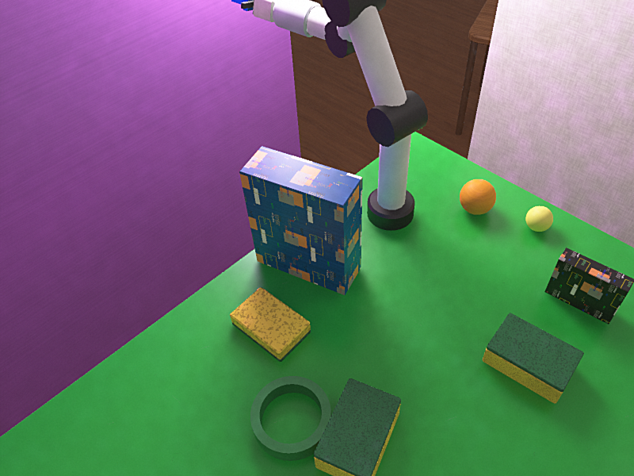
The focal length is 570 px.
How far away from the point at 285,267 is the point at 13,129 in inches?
18.73

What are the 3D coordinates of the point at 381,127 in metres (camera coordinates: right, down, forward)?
(0.088, -0.150, 0.774)

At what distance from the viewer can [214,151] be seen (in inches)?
48.19

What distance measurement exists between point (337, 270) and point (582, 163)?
64.0 centimetres

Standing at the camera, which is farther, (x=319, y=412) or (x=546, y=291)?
(x=546, y=291)

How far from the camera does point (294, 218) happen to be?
0.758m

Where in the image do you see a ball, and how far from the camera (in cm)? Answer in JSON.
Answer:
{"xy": [539, 218], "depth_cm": 86.8}

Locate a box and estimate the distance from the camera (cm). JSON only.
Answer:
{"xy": [304, 217], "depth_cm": 74.6}

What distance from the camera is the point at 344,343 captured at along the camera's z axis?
780 mm

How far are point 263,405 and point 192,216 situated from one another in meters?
0.662

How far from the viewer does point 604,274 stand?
742mm

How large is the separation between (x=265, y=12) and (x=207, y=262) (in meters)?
0.665

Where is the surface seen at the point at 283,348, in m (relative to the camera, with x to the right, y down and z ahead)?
(-0.044, 0.146, 0.751)

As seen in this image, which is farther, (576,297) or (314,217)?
(576,297)

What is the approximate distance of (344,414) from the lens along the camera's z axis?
0.671 metres

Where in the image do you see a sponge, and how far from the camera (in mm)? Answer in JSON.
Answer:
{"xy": [357, 431], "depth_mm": 657}

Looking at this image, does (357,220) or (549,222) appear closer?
(357,220)

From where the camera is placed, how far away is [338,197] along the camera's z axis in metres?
0.702

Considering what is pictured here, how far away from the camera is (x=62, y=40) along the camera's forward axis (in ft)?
2.842

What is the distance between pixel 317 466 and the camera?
66.2 cm
